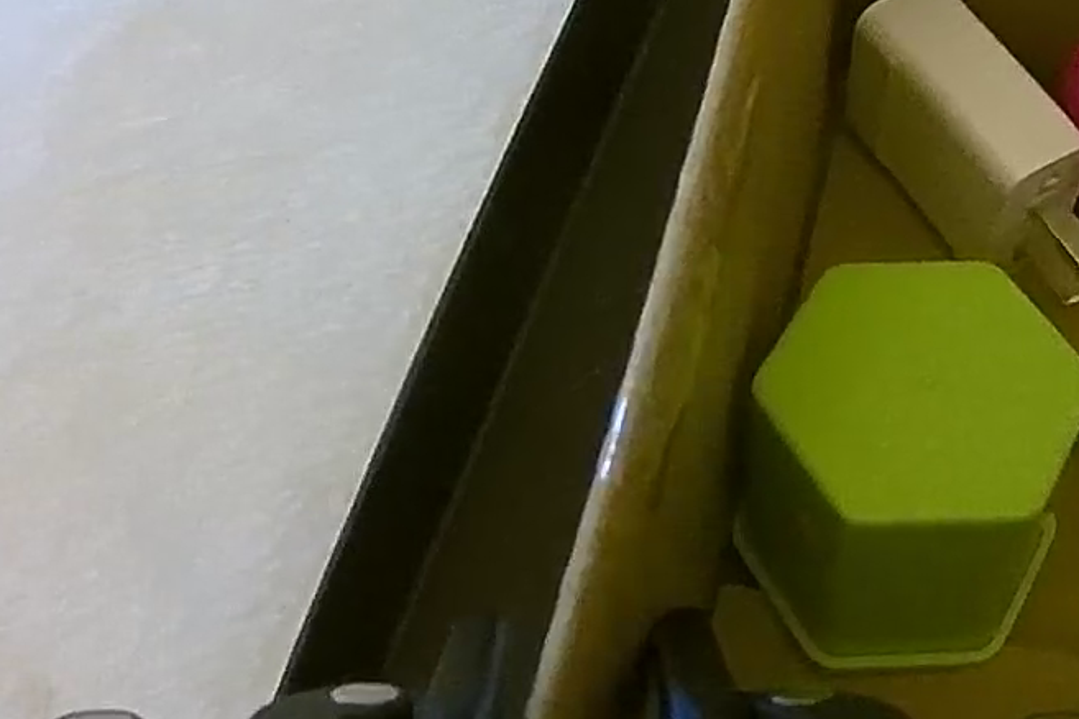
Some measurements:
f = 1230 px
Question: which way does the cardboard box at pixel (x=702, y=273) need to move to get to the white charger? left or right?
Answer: right

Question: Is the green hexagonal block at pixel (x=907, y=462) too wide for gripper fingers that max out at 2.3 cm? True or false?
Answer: true

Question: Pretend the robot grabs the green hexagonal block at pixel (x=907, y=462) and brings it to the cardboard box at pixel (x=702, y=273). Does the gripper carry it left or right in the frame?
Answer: left

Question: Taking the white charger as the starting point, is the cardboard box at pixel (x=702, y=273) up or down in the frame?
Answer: down

